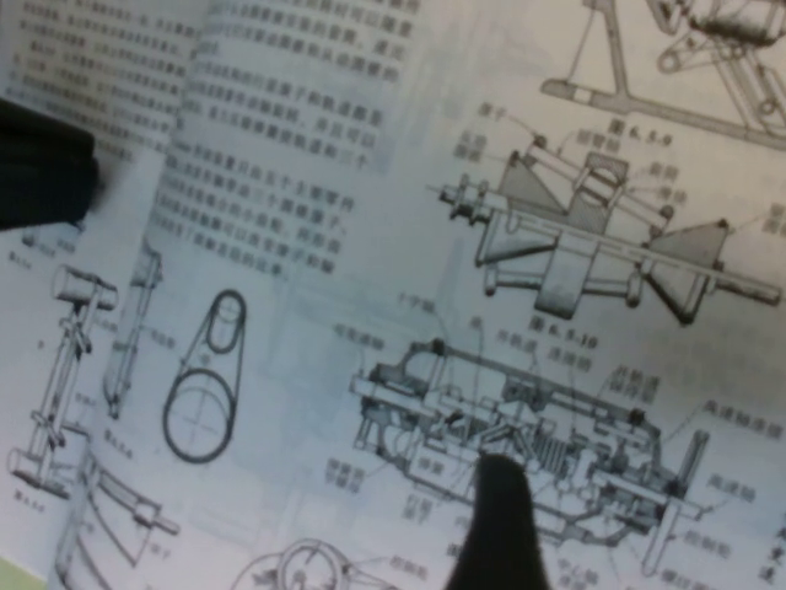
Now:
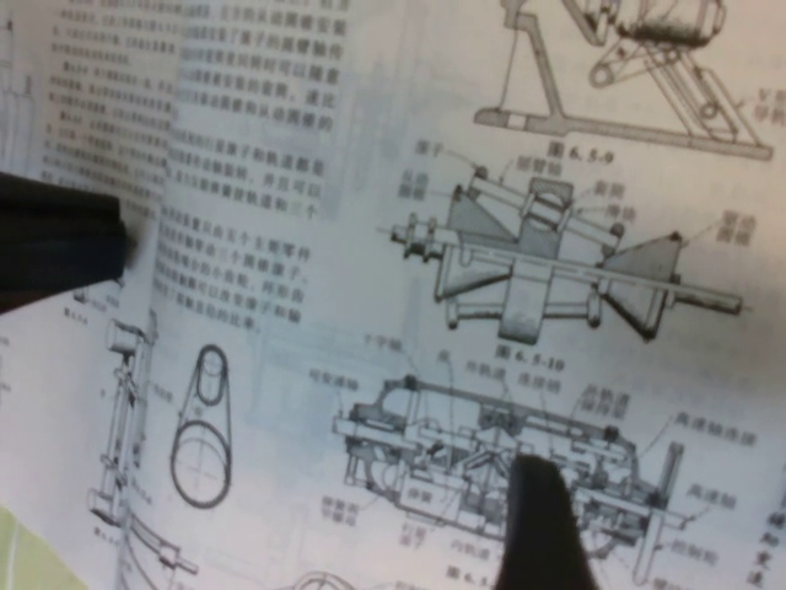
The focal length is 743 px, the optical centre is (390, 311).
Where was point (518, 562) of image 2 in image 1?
on the gripper
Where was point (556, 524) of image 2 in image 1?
on the gripper
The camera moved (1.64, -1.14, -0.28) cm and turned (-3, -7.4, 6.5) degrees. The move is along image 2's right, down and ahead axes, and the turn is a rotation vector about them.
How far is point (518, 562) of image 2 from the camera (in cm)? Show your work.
Same point in image 1: it moves with the camera, so can't triangulate
Depth by eye ≈ 8.6 cm
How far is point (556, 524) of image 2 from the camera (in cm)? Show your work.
Same point in image 1: it moves with the camera, so can't triangulate
Depth by eye ≈ 9.3 cm
